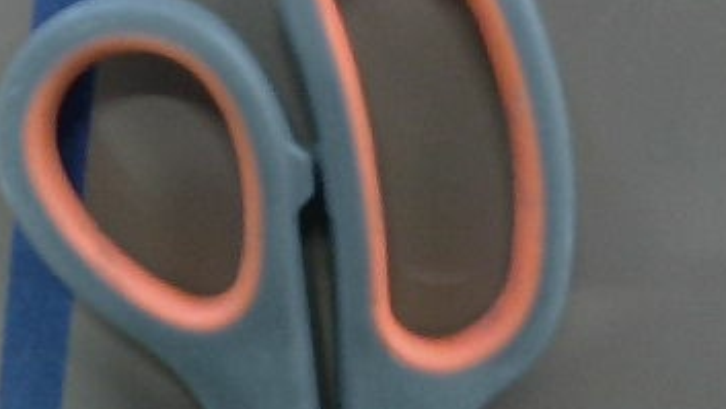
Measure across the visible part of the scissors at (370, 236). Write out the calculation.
Real size ≈ 6.7 cm
Endpoints: (170, 366), (564, 112)
Size in the image = √((564 − 170)² + (366 − 112)²) = 469 px
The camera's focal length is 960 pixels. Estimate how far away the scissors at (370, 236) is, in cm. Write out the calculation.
Distance from the camera = focal length × real size / size in the image = 960 × 6.7 / 469 = 13.7 cm
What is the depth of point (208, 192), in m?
0.142
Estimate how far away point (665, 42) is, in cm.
13.8
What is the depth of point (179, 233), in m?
0.144
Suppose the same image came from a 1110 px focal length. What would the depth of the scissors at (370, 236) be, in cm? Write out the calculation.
Distance from the camera = focal length × real size / size in the image = 1110 × 6.7 / 469 = 15.9 cm
